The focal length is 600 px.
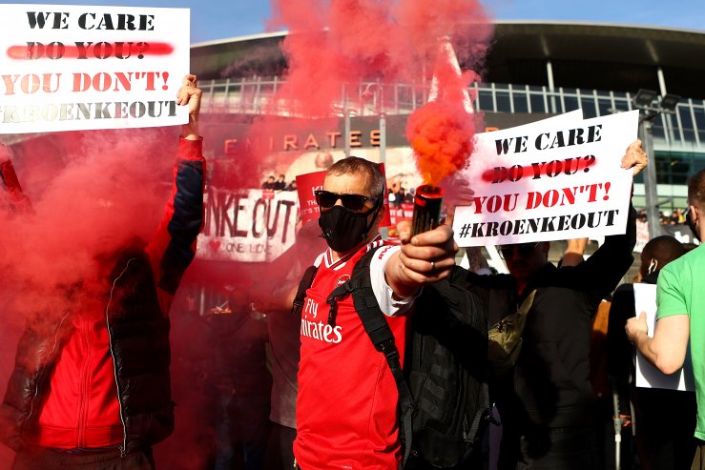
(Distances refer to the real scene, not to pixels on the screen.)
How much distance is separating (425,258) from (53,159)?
2.95m

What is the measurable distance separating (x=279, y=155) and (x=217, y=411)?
127 inches

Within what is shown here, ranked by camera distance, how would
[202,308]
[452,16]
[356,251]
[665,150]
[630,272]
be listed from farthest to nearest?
[665,150] → [630,272] → [202,308] → [452,16] → [356,251]

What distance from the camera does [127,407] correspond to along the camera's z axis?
2.75 meters

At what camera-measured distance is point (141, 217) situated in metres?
3.34

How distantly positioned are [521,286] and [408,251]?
2.46 m

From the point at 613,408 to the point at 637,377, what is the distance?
1.82 metres

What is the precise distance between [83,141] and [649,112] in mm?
16810

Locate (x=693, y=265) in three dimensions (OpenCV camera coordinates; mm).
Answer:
(1586, 141, 2873)

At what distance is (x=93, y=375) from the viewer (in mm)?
2764

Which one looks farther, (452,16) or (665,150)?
(665,150)

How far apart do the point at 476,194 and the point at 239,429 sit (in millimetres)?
2806

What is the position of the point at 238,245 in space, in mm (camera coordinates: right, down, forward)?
(-1169, 107, 6085)

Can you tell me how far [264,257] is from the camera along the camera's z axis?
643 centimetres

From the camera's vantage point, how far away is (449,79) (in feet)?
15.1

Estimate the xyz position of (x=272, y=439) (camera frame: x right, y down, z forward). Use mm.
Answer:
(-548, 1390, 4073)

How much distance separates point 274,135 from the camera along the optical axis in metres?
6.42

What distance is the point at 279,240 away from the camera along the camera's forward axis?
276 inches

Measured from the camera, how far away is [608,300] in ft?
18.9

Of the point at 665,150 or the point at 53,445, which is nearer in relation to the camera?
the point at 53,445

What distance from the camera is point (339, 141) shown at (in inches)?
1229

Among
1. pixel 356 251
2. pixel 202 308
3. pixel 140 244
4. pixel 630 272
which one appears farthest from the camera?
pixel 630 272

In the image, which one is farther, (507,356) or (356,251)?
(507,356)
